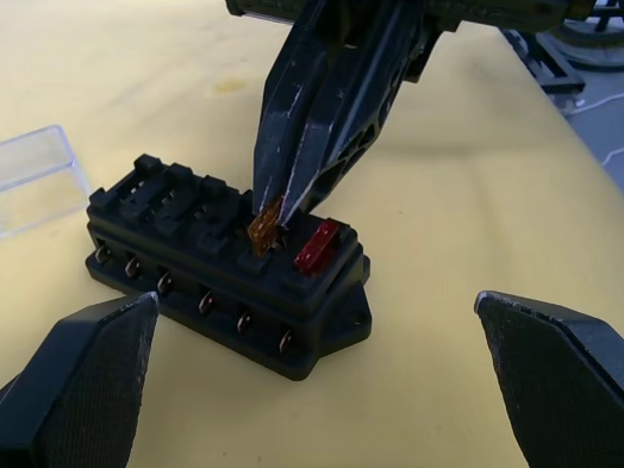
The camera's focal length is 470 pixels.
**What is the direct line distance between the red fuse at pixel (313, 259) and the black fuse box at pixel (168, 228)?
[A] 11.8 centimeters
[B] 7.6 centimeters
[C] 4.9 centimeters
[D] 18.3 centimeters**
C

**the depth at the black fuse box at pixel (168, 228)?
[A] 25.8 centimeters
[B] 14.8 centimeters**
B

